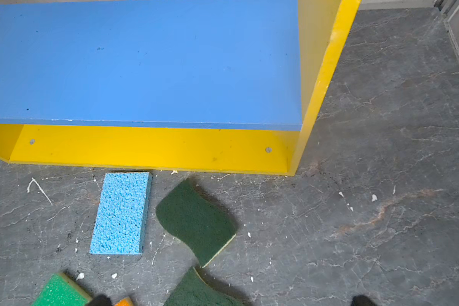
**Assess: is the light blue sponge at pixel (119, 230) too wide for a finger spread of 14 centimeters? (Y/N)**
N

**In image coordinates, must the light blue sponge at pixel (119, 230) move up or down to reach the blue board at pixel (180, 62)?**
up

